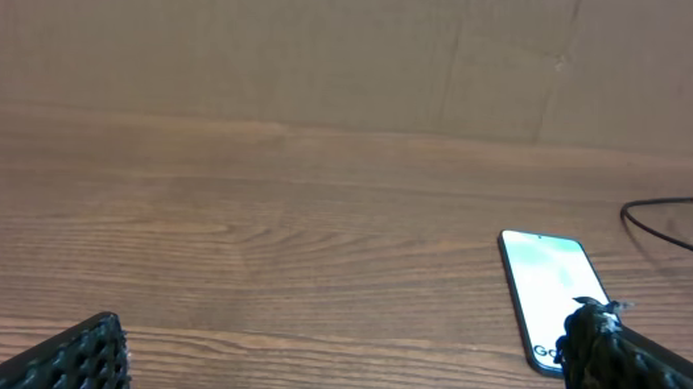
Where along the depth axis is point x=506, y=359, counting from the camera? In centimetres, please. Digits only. 30.0
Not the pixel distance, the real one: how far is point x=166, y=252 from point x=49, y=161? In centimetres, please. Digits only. 22.7
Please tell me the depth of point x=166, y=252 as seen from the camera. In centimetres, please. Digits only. 35.7
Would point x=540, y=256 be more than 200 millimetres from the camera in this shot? yep
